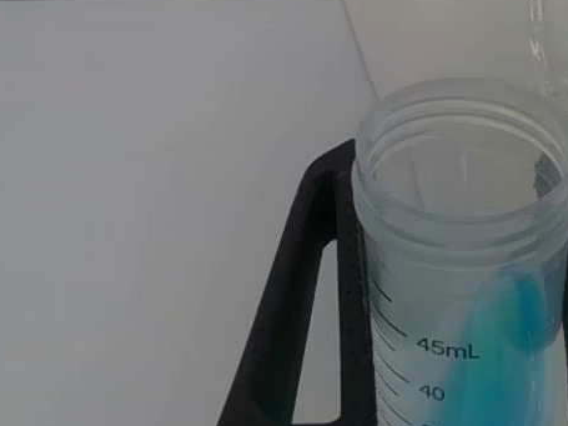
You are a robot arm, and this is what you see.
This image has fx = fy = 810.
Q: Which one's nearer, pixel x=388, y=249 or pixel x=70, y=285?
A: Pixel x=388, y=249.
Q: In this image, is the tilted blue-pigment tube at x=466, y=322 over 10 inches away from the camera? Reply YES or NO.
A: NO.
Q: Estimate how far from the lens pixel x=129, y=66 is. Report lengths in inches.
A: 15.9 inches.
Q: Can you measure pixel x=388, y=249 to the tilted blue-pigment tube at x=466, y=322? Report lengths in inches.
A: 0.6 inches.
Q: the camera and pixel x=40, y=361 less than 20 inches apart? Reply YES or NO.
A: YES.
Q: What is the distance between the camera and pixel x=70, y=270? Report lengths in inches.
A: 14.0 inches.
Q: Depth to pixel x=124, y=231, please. Report lengths in inches.
A: 14.5 inches.
